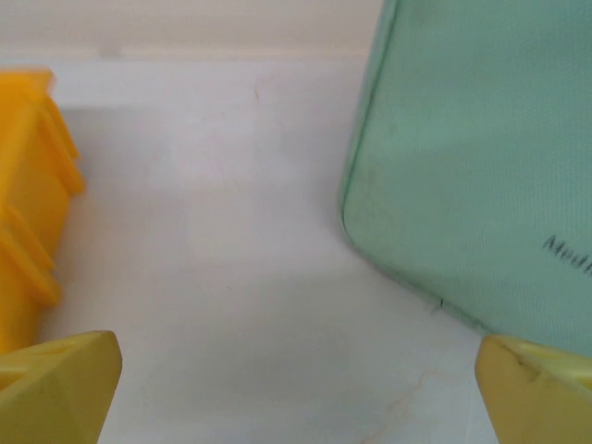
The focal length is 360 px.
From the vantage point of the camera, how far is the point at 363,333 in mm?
217

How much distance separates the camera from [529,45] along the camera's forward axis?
0.130 meters

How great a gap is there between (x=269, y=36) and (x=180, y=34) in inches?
4.07

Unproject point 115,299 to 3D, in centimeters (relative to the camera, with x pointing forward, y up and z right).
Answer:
(21.6, -4.6, -10.7)

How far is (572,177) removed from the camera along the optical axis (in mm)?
143

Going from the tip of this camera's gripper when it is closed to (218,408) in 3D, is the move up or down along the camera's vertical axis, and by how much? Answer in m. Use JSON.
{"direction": "down", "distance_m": 0.061}

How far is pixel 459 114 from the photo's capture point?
6.22 inches

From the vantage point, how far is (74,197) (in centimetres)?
26.4

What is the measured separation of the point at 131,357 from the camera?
0.643ft

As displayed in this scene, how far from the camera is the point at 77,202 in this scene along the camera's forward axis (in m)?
0.261

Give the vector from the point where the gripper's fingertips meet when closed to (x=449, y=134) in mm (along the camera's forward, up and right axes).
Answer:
(72, 74, 69)

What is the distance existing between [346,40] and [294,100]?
0.151 meters

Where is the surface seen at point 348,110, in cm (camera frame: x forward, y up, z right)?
(37.1, 11.4, 5.5)

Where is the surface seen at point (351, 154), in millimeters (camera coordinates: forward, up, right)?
(208, 38, 32)

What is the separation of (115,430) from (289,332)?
0.099 metres

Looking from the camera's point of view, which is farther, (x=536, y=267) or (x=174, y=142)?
(x=174, y=142)

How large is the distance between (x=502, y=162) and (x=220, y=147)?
0.735ft

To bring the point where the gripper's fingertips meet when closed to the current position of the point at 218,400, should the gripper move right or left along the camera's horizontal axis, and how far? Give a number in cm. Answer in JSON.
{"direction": "left", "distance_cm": 4.0}

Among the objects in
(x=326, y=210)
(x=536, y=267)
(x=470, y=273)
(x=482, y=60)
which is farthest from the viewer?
(x=326, y=210)

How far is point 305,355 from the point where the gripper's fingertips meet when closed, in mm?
120

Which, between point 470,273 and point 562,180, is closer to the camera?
point 562,180

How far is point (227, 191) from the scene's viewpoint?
0.922 feet

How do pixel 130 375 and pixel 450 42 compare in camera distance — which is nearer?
pixel 450 42

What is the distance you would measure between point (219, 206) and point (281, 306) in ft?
0.303

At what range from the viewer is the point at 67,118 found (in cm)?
32.2

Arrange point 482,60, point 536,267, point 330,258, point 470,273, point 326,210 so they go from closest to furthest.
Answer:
point 482,60, point 536,267, point 470,273, point 330,258, point 326,210

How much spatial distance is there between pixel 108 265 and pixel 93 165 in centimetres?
10.1
